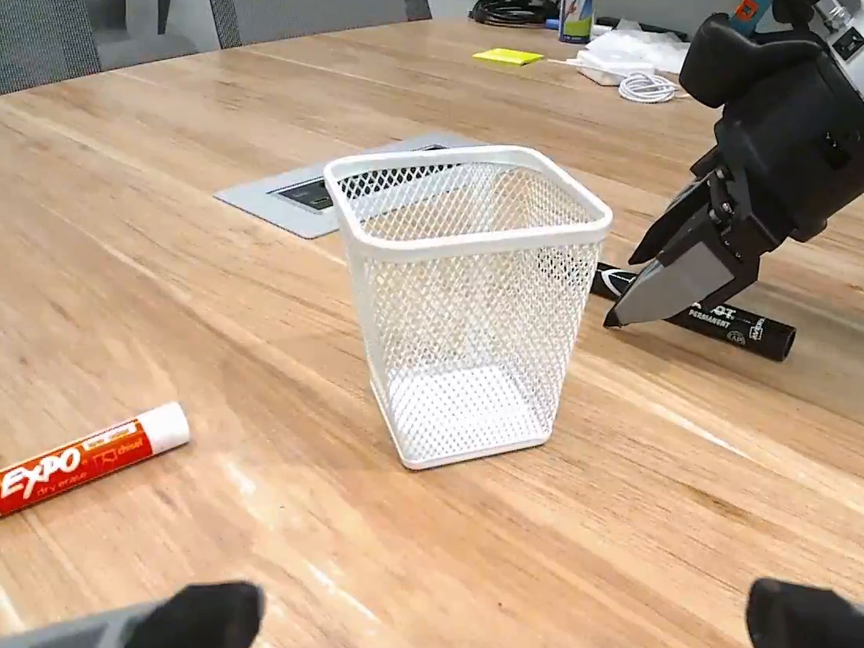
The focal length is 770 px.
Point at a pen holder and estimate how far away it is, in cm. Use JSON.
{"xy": [470, 250], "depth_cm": 26.1}
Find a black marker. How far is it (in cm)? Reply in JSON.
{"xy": [779, 342], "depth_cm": 41.3}
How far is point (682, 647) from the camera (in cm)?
25.9
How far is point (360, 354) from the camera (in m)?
0.398
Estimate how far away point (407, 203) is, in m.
0.341
